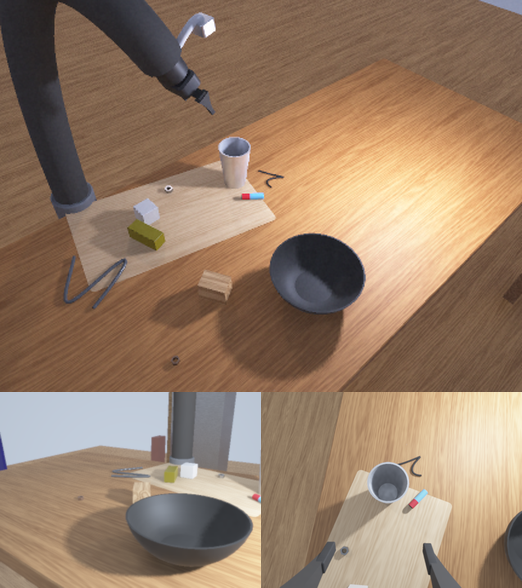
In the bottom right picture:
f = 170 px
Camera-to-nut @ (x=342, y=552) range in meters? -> 0.360 m.
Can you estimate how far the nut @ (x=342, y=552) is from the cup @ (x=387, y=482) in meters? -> 0.179 m.
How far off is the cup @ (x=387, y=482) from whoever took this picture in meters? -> 0.388 m.
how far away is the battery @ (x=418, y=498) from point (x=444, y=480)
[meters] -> 0.083 m.
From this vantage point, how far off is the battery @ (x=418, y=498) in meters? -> 0.377 m.
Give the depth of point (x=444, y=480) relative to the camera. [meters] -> 0.402 m.
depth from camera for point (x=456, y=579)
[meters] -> 0.361 m.
